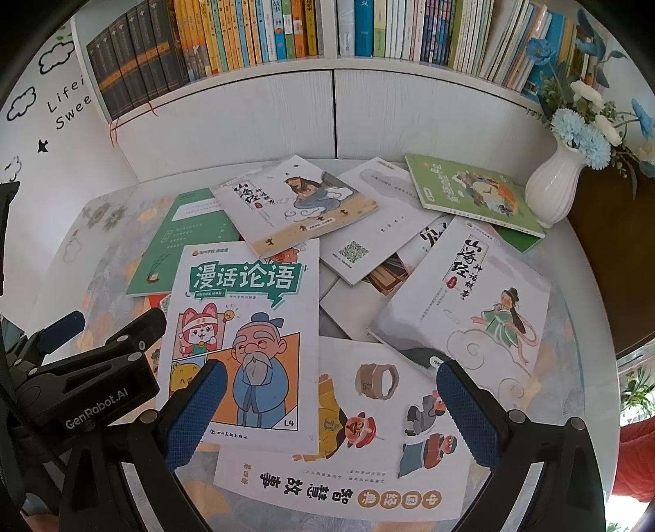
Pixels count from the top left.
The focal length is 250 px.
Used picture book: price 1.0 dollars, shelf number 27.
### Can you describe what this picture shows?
A black two-fingered gripper reaches over a table scattered with illustrated Chinese books, with a curved shelf of books behind it and a vase of flowers on the right.

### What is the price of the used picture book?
The used picture book costs 1.0 dollars.

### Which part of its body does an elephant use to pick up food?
Its trunk

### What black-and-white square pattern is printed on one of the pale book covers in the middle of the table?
A QR code

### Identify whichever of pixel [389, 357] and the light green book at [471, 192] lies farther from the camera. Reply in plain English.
Looking at pixel [389, 357] and the light green book at [471, 192], the one further back is the light green book at [471, 192].

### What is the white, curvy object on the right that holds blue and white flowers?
It is a vase.

